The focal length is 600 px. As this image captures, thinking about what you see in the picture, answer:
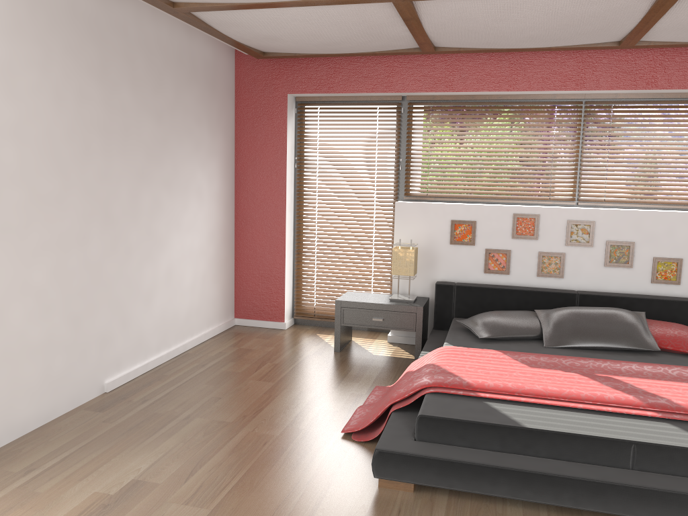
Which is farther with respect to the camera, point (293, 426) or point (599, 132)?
point (599, 132)

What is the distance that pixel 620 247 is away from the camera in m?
4.56

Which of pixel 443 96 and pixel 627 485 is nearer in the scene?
pixel 627 485

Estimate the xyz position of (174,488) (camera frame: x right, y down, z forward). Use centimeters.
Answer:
(-75, 102, 264)

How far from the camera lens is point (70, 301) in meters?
3.41

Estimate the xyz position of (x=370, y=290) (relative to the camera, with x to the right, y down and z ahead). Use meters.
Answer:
(0.24, 0.30, 5.40)

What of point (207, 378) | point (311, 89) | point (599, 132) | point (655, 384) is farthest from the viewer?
point (311, 89)

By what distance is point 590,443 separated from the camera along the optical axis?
101 inches

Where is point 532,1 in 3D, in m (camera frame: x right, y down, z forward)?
(1.02, -1.39, 3.22)

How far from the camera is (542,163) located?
4904 mm

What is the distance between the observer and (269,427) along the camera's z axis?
3305 millimetres

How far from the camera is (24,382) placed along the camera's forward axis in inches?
123

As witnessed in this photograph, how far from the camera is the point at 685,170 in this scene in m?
4.64

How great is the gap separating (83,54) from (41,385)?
1.87 metres

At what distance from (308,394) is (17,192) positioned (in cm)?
204

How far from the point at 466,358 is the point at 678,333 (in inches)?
59.6

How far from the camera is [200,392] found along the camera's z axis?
3.82m

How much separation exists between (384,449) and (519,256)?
2.58 m

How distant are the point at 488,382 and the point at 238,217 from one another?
10.2ft

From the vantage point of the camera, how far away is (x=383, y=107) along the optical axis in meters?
5.18

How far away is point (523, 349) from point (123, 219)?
2.72m

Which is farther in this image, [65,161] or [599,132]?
[599,132]

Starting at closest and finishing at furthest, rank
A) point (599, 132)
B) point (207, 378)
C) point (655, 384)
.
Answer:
point (655, 384) < point (207, 378) < point (599, 132)
